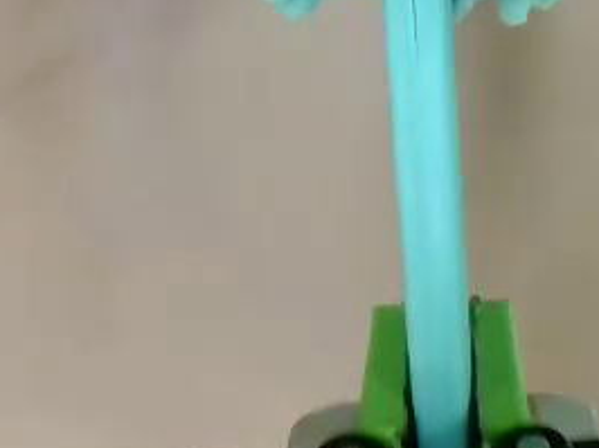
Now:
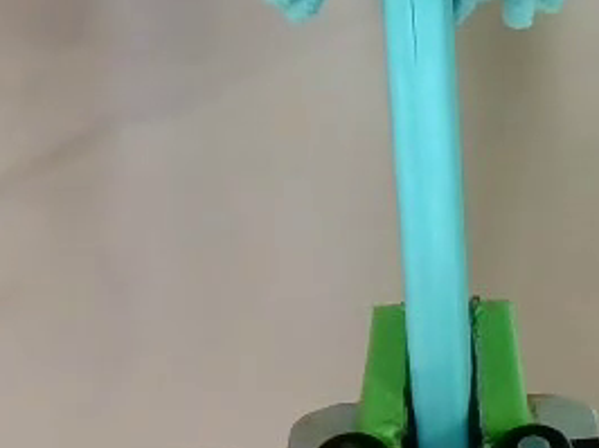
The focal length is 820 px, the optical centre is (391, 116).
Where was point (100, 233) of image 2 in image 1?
[74, 153]
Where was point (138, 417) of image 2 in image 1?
[105, 333]
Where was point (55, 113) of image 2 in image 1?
[35, 39]
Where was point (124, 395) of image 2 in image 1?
[93, 311]
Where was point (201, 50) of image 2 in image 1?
out of view
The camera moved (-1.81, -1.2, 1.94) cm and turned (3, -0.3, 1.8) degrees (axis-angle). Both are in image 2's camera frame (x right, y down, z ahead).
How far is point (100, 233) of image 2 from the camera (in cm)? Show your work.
In image 1: (74, 153)
Lens distortion: too large to triangulate
Depth by eye ≈ 39.1 cm
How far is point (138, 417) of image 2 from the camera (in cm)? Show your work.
In image 1: (105, 333)
Lens distortion: too large to triangulate
Depth by eye ≈ 39.8 cm
